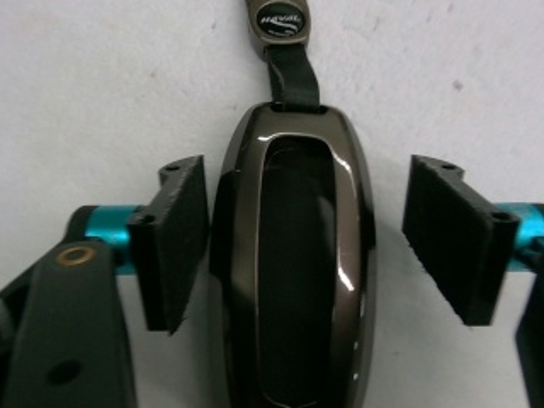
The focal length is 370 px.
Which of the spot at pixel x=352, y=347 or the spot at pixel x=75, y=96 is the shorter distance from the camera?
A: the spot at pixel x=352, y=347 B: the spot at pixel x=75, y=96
A
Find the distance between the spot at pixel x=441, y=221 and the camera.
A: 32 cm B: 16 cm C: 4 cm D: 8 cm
D
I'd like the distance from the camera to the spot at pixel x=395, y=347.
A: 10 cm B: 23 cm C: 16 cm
A
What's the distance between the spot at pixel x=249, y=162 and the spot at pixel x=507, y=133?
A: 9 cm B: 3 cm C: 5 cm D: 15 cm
A
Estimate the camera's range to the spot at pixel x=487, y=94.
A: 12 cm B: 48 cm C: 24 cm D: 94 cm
A
